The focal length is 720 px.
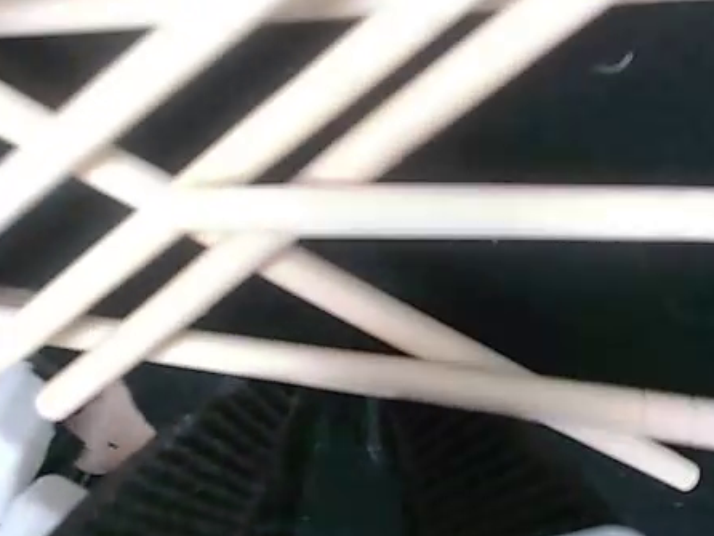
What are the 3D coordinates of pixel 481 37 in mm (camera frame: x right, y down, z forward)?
(15, -29, 88)

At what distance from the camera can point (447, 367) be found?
11.2 cm

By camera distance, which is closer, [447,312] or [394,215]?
[394,215]

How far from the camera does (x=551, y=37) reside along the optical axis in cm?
8.5

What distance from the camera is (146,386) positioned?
14.1cm

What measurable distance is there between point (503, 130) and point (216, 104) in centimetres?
4.2

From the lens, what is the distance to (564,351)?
0.12 m

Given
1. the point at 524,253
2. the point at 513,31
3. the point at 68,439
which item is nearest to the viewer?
the point at 513,31

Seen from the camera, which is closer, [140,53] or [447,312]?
[140,53]

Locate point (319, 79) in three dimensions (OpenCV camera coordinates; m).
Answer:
(-0.005, -0.025, 0.094)

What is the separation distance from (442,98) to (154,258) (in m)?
0.06

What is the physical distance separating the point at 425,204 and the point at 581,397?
3.9 cm

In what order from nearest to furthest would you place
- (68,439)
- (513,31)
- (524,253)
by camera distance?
(513,31) → (524,253) → (68,439)

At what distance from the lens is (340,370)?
115mm

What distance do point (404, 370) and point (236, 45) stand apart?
0.05 m

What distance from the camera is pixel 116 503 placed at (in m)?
0.09

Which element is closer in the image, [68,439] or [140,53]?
[140,53]

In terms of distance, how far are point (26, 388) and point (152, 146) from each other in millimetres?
58

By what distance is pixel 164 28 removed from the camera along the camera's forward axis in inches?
3.70

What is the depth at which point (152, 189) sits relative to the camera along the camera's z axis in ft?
0.35

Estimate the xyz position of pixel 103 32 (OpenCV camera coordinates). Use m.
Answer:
(-0.035, -0.033, 0.103)

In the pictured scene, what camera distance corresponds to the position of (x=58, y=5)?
0.327ft

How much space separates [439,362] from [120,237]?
0.05 metres
